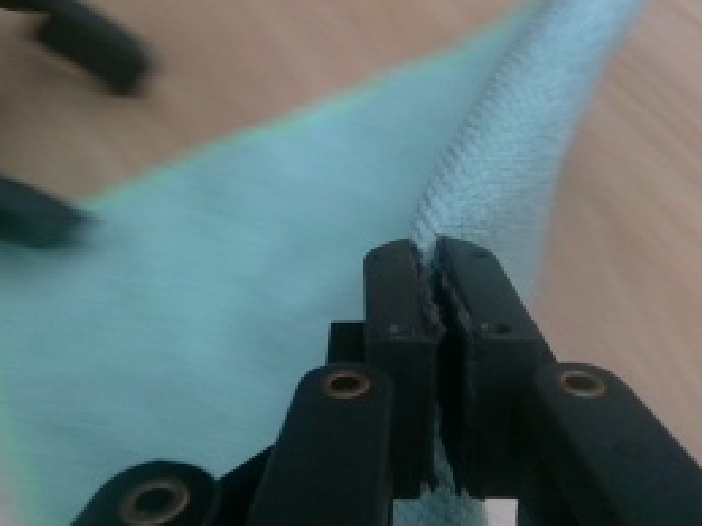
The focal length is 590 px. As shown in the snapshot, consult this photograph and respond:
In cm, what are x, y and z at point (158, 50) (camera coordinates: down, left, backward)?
(-8.5, 7.7, -23.6)

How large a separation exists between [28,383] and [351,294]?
99 millimetres

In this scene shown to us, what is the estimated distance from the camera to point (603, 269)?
187mm

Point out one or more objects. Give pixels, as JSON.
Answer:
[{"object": "cloth", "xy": [505, 150]}]

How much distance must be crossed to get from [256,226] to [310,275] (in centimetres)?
2.6

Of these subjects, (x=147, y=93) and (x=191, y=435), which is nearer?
(x=191, y=435)

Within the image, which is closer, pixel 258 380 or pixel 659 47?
pixel 258 380

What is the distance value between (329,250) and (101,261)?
0.07 metres

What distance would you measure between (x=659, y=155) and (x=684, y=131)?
16 mm

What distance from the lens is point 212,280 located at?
0.19 m

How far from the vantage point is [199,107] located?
0.729 ft

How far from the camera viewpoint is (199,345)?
18.0 cm

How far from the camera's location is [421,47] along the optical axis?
9.16 inches

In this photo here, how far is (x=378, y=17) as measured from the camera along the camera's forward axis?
0.24 meters

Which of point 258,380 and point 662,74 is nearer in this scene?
point 258,380

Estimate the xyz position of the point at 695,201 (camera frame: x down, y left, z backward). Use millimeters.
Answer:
(-21, -119, -197)

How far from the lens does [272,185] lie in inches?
8.08

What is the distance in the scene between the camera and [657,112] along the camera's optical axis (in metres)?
0.21
